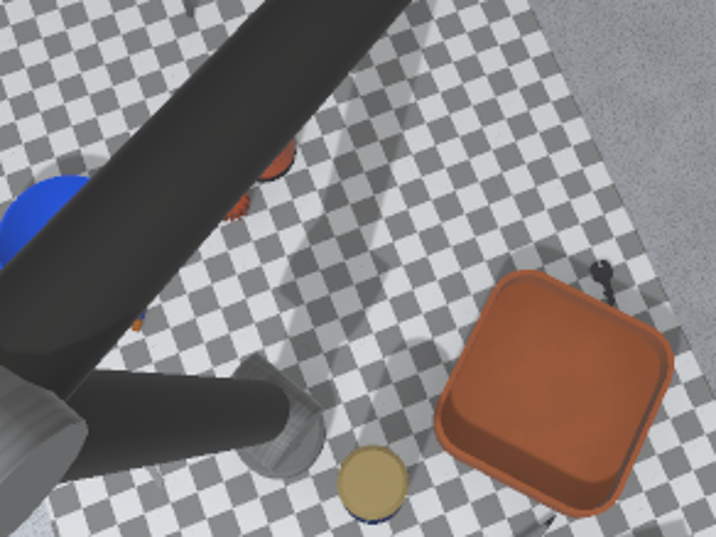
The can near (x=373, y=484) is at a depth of 95.1 cm.
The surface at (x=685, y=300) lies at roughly 186.8 cm from the camera.
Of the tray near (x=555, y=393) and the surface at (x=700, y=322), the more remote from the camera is the surface at (x=700, y=322).
